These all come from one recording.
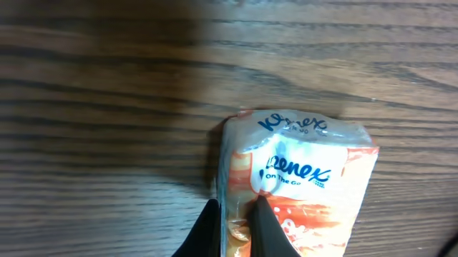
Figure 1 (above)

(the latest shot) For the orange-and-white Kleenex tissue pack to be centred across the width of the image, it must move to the left.
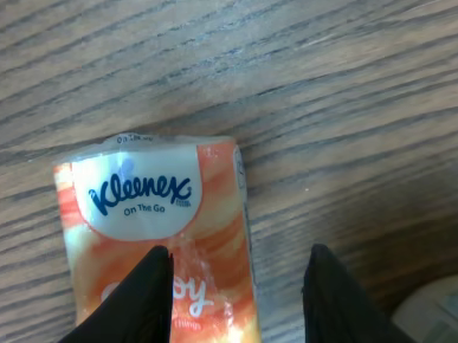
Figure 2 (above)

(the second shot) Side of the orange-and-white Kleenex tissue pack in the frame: left.
